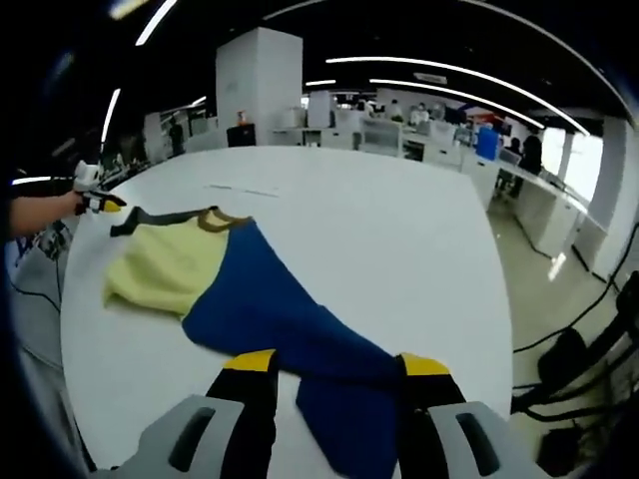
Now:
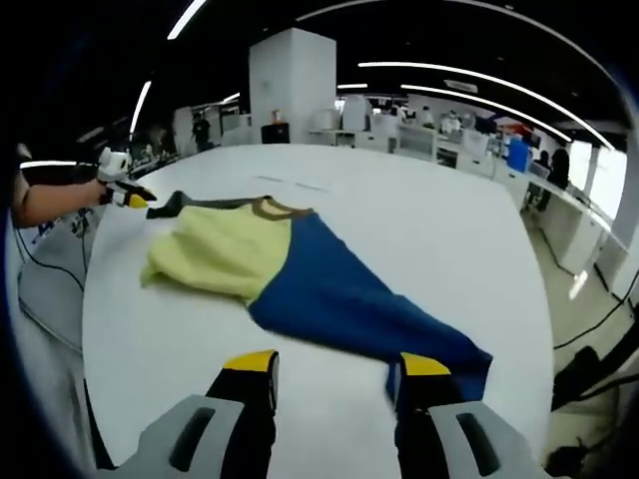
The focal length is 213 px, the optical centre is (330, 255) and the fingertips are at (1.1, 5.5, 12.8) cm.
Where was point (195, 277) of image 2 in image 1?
[142, 296]
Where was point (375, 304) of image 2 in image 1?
[293, 317]
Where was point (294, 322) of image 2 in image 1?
[220, 337]
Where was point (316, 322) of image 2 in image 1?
[237, 337]
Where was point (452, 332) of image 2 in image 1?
[366, 345]
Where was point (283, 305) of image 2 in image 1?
[211, 321]
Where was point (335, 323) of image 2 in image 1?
[254, 337]
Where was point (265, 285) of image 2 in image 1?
[195, 301]
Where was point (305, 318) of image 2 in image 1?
[227, 333]
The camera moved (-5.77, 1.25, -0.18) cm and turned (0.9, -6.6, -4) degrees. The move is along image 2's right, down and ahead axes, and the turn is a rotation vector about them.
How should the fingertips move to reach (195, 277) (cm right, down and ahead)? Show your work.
Match in image 1: (142, 296)
Lens distortion: too large to triangulate
Depth ≈ 21.2 cm
Right of the camera ≈ -15.8 cm
Down from the camera ≈ 2.5 cm
From the fingertips = (right, down, depth) - fingertips = (-15.8, 2.5, 21.2) - (1.1, 5.5, 12.8) = (-16.9, -3.0, 8.4) cm
Would closing now pinch that exact spot? no
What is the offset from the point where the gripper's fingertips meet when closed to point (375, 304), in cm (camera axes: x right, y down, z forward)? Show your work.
Match in image 1: (293, 317)
Lens distortion: small
With the camera's turn undone = (293, 317) rotated by (-0.9, 6.6, 4) degrees = (313, 318)
Parallax in x = 313 - 375 = -62 px
Pixels from centre = 313 - 330 = -17 px
Depth = (focal length * move right - pixels from centre * move ahead) / parallax = (213 * (-5.77) - (-17) * (-0.18)) / (-62) = (-1229.01 - 3.06) / (-62) = -1232.07 / (-62) = 19.9 cm
Right of the camera ≈ 4.4 cm
Down from the camera ≈ 4.7 cm
From the fingertips = (right, down, depth) - fingertips = (4.4, 4.7, 19.9) - (1.1, 5.5, 12.8) = (3.3, -0.8, 7.1) cm
Would closing now pinch that exact spot? no
